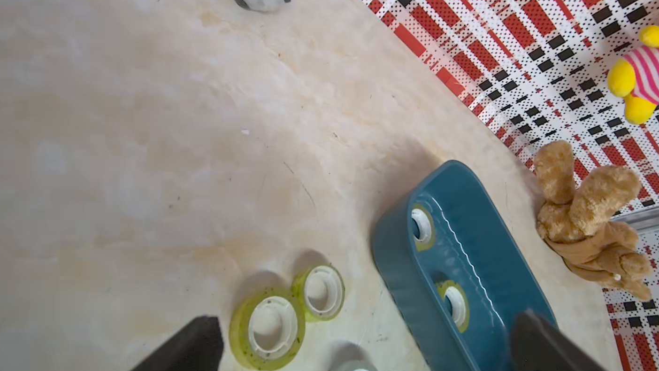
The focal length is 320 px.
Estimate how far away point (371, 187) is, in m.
0.353
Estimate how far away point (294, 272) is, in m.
0.256
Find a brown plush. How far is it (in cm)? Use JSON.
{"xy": [593, 243], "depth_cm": 53.9}
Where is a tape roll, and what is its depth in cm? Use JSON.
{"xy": [268, 319], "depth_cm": 23.0}
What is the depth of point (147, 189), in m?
0.211
